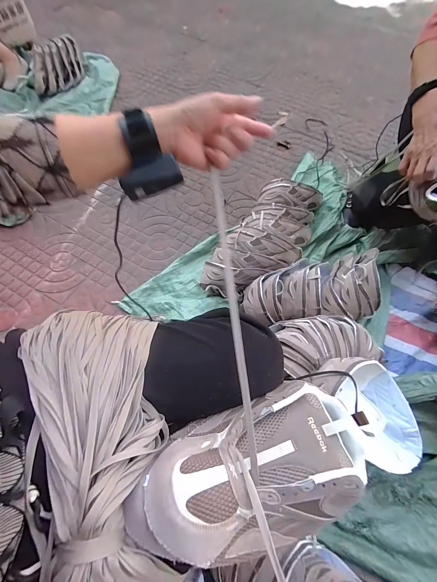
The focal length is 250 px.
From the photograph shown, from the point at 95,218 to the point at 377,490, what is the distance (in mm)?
1217

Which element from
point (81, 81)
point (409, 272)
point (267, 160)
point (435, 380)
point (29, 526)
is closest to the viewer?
point (29, 526)

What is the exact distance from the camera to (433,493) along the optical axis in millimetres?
535

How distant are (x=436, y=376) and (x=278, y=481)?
0.697 meters

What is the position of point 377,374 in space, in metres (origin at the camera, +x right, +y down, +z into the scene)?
(0.355, 0.186, 0.562)

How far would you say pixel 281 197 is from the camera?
862 millimetres

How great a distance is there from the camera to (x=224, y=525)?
23.5 cm

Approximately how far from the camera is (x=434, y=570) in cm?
49.1

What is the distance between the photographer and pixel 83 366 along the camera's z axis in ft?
0.939

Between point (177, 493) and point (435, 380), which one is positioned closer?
point (177, 493)

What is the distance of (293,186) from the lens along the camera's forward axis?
86.7 cm

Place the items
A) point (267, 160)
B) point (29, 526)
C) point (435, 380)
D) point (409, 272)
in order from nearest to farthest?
point (29, 526), point (435, 380), point (409, 272), point (267, 160)

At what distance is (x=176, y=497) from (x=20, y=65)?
6.820 feet

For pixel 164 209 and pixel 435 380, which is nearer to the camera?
pixel 435 380

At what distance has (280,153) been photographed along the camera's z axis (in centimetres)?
116.6

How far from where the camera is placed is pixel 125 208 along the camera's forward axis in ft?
3.307

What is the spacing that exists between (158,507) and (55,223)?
3.482ft

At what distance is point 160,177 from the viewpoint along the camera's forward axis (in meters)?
0.286

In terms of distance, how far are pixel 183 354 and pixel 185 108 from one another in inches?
11.29

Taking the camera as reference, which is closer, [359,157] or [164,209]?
[164,209]

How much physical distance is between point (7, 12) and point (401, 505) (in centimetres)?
257.3

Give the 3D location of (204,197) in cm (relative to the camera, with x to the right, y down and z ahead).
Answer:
(-5.8, -38.9, 105.1)

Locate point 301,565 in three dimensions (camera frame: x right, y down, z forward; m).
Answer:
(0.152, 0.501, 0.460)
